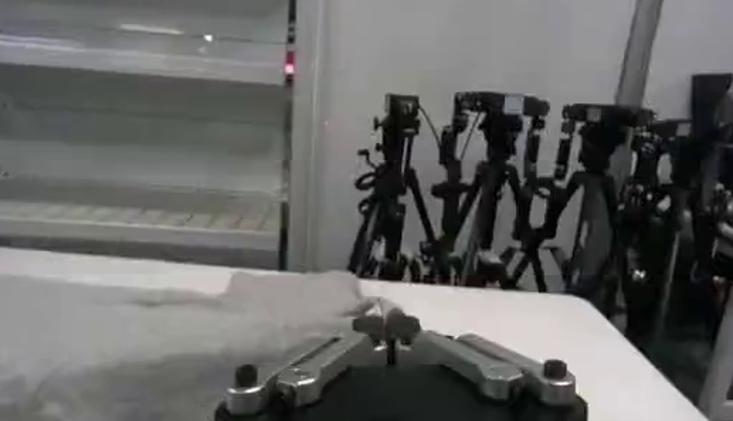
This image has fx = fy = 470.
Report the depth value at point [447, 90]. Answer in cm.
155.8 centimeters.
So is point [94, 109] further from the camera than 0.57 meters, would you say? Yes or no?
Yes.
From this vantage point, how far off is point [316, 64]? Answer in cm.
139.2 centimeters.
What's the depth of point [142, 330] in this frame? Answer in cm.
47.5 centimeters.
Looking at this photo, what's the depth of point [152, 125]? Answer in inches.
54.0 inches.
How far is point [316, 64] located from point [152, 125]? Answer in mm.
507 millimeters.
